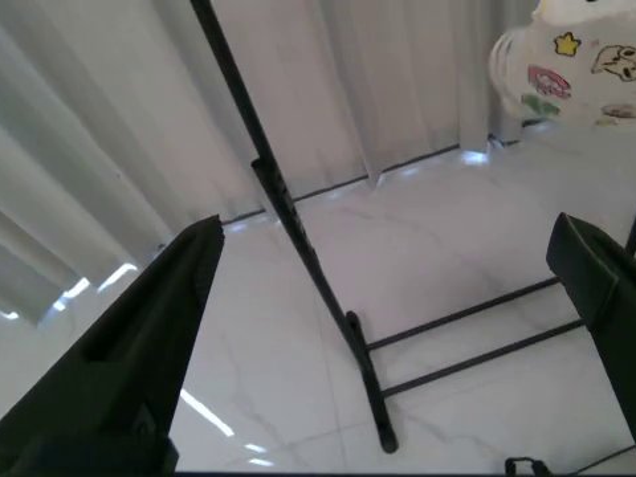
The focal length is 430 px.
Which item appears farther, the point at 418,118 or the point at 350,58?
the point at 418,118

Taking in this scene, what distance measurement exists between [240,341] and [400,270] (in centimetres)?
53.7

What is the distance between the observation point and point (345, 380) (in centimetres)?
114.9

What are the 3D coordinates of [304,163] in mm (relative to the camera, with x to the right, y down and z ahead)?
(-47, -271, 1570)

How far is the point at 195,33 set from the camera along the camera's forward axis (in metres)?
1.191

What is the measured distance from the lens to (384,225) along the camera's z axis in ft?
4.831

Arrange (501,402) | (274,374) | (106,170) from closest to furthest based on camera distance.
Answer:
(501,402) → (274,374) → (106,170)

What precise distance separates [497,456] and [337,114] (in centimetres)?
110.1

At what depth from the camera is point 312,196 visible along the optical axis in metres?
1.663

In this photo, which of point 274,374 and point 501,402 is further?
point 274,374

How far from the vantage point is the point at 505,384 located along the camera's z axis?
1019 millimetres

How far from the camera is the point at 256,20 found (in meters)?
1.199

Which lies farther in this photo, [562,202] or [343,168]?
[343,168]

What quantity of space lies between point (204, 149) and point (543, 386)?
1214 millimetres

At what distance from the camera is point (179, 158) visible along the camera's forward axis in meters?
1.465

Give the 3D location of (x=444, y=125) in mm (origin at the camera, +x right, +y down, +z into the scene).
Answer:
(468, -418, 1554)

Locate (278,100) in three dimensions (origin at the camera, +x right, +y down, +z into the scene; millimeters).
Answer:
(-121, -440, 1381)

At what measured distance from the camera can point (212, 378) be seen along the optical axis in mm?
1274

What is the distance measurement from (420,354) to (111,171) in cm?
111.1

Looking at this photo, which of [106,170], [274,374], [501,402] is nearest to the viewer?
[501,402]

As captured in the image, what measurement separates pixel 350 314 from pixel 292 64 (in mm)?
767

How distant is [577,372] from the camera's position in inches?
38.80

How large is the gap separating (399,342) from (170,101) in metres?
0.970
